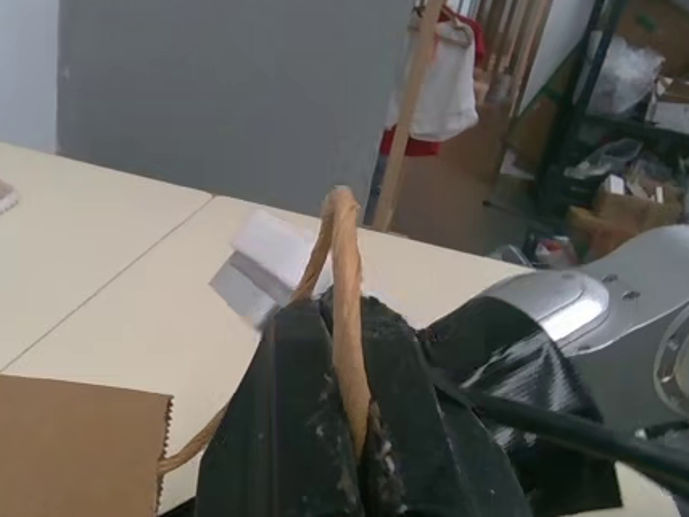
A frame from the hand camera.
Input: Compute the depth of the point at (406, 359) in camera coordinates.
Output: 71mm
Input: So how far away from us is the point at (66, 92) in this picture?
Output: 903mm
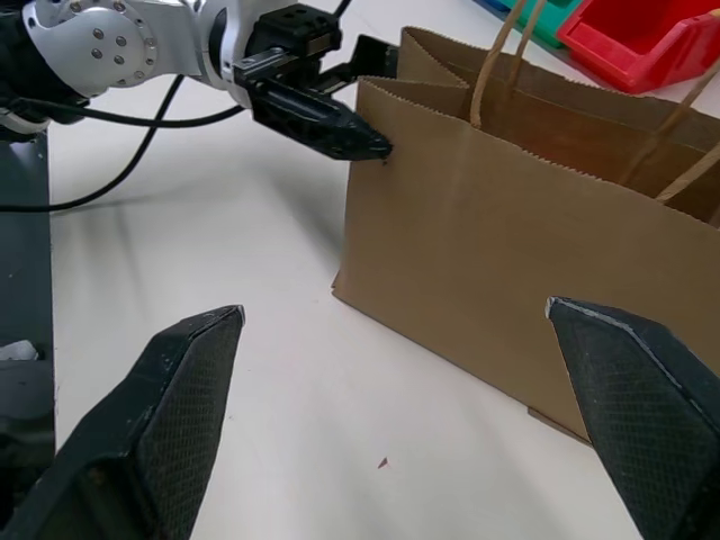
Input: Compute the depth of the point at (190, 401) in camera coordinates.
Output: 71mm
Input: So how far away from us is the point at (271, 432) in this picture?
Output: 240mm
